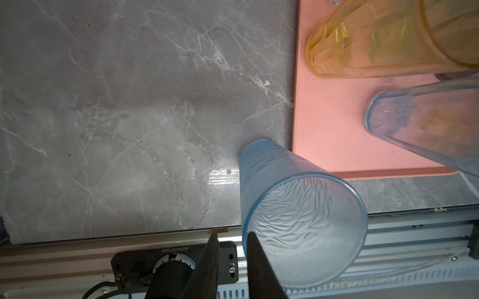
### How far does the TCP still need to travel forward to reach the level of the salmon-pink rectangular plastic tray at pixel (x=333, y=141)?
15.4 cm.

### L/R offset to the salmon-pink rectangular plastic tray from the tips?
Right: 14.1 cm.

